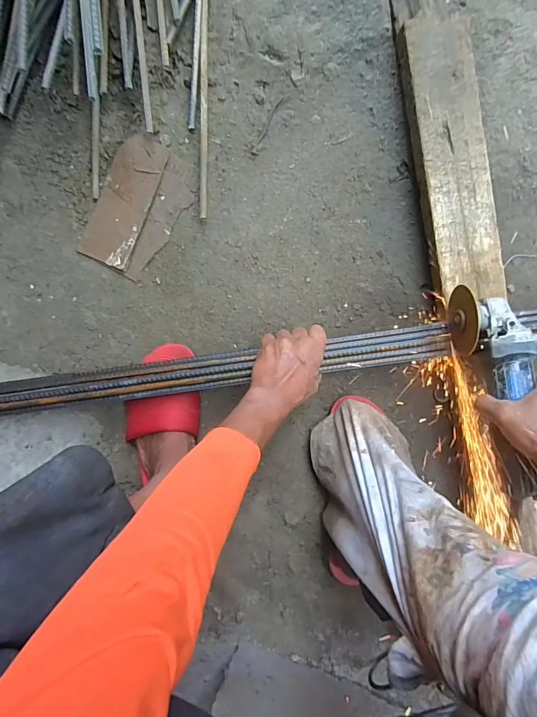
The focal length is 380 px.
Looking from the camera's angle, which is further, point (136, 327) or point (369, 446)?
point (136, 327)

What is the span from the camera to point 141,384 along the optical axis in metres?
0.539

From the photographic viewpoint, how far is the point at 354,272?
60.7 centimetres

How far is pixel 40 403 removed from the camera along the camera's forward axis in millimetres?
533

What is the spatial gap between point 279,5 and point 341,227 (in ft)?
1.087

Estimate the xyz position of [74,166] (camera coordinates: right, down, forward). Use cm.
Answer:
(-29.8, -29.5, 58.4)

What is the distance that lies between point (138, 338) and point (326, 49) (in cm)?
52.3

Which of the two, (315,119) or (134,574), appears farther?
(315,119)

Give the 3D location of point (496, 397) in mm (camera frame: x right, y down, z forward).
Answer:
(286, 49, 478)

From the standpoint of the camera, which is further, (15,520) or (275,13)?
(275,13)

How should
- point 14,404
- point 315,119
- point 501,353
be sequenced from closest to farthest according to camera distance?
point 501,353
point 14,404
point 315,119

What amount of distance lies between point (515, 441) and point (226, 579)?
47.8 cm

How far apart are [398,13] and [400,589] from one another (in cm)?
76.2

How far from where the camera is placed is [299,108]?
589mm

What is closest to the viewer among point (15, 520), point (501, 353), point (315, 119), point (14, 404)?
point (15, 520)

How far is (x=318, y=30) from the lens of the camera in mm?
566

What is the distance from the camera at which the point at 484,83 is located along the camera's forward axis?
1.927ft

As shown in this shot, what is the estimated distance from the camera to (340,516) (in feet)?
1.728

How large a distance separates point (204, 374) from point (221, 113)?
0.404 metres

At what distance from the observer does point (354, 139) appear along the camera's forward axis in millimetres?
597

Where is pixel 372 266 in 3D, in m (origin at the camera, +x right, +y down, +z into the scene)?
(0.166, -0.147, 0.608)

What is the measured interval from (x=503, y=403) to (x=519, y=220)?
13.23 inches

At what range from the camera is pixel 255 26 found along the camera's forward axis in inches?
22.23
